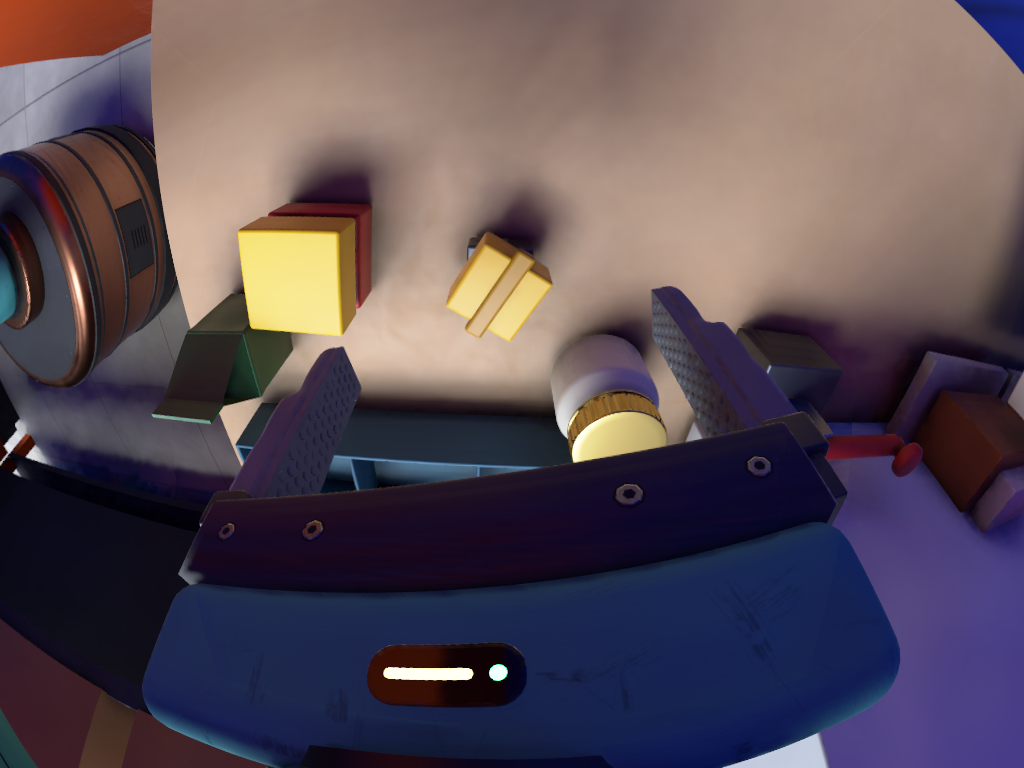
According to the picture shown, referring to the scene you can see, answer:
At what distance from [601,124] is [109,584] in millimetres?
1759

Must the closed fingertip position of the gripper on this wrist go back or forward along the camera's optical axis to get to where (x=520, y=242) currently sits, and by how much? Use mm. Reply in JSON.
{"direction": "forward", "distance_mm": 79}

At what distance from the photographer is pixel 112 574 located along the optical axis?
3.040 ft

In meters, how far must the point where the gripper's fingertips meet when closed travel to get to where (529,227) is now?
0.109

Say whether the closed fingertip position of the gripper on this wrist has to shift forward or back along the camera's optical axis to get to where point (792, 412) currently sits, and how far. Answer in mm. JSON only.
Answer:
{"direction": "back", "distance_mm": 72}

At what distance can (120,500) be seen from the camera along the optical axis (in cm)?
126.6

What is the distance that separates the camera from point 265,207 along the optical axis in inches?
8.51

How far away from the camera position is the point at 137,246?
26.35 inches

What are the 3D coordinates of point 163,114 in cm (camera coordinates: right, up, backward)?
(-21.7, 16.8, -17.1)

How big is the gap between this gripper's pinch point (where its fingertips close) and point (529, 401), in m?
0.155

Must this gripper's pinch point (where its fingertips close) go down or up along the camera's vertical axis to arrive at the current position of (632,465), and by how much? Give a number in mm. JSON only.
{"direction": "down", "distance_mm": 28}

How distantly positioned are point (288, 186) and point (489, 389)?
0.608 feet

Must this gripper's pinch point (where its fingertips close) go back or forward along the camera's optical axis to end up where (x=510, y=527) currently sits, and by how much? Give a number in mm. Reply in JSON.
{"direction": "back", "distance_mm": 93}

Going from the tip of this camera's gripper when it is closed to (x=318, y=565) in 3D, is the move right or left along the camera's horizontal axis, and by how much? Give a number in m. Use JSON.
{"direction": "left", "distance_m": 0.024}

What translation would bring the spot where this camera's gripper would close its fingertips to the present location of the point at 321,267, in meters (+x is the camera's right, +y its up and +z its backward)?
(-0.083, 0.038, -0.031)

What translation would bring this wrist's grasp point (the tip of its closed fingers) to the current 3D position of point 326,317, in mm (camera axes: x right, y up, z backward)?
(-86, 17, -46)

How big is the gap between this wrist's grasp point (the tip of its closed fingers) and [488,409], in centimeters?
15.9

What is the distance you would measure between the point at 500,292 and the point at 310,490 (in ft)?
0.434

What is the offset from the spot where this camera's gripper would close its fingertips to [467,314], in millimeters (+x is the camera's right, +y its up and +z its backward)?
(-17, 20, -66)

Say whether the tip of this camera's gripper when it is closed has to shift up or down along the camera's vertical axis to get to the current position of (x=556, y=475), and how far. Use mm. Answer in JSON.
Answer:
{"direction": "down", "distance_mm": 30}
